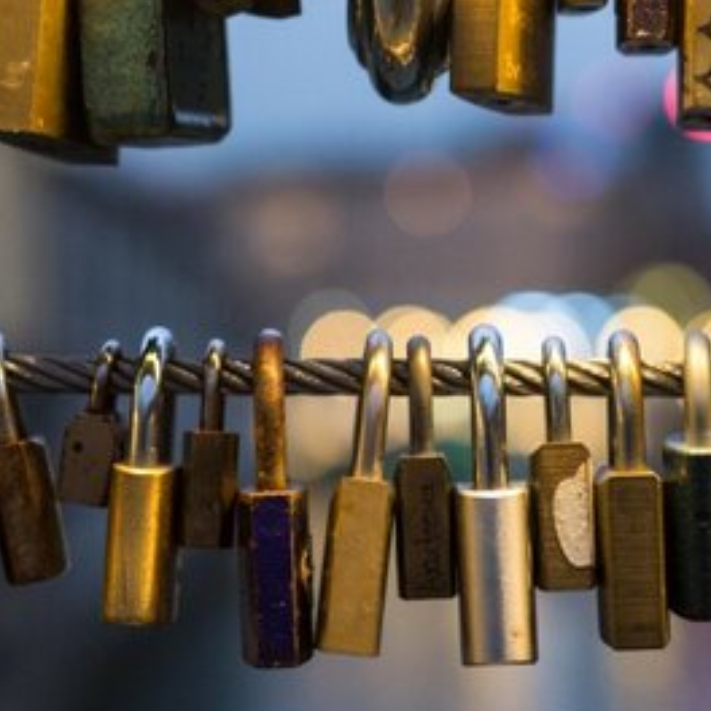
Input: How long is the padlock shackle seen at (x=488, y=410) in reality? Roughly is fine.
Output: 4cm
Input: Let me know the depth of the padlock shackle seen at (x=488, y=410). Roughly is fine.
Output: 42cm
